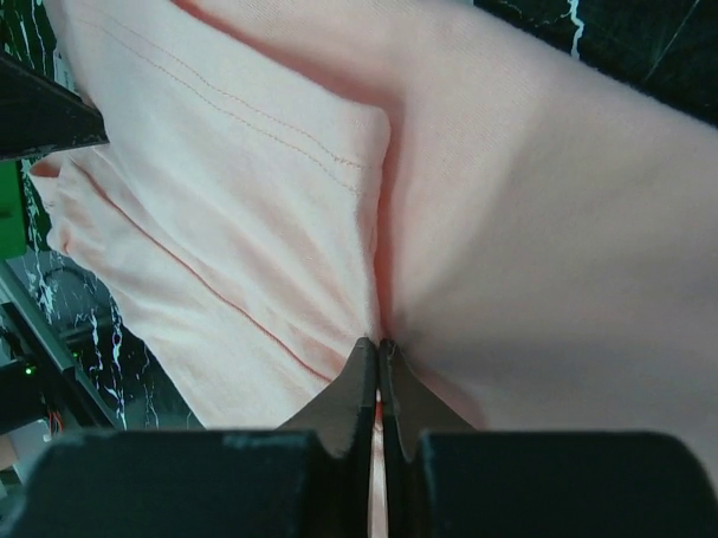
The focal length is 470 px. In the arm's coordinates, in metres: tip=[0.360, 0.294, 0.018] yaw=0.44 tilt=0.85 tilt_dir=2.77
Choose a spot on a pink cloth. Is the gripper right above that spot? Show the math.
Pink cloth: at (324, 174)
Going straight down, the gripper lands at: (380, 347)
Offset right in the picture ≈ -0.014 m
Offset up in the picture ≈ 0.055 m
Picture right, in the arm's axes = (cos(yaw), sin(yaw)) = (cos(0.44), sin(0.44)) = (0.905, 0.426)
Picture up, in the arm's axes = (-sin(yaw), cos(yaw)) = (-0.426, 0.905)
Move = offset right * picture right + offset up * picture up = -0.014 * (0.905, 0.426) + 0.055 * (-0.426, 0.905) = (-0.036, 0.044) m
Goal = tip + move = (0.360, 0.294) + (-0.036, 0.044) = (0.324, 0.338) m
Length of the move = sqrt((-0.036)^2 + 0.044^2) = 0.057 m
Lined up (within 0.02 m)? 0.057 >= 0.02, so no
